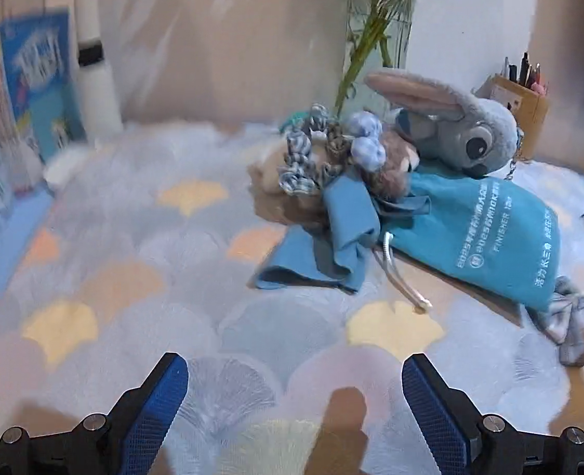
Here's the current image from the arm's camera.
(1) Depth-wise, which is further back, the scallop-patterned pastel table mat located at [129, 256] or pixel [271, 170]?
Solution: pixel [271, 170]
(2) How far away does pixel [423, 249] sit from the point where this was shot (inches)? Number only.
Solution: 7.5
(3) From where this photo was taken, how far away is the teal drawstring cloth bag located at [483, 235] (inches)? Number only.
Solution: 7.0
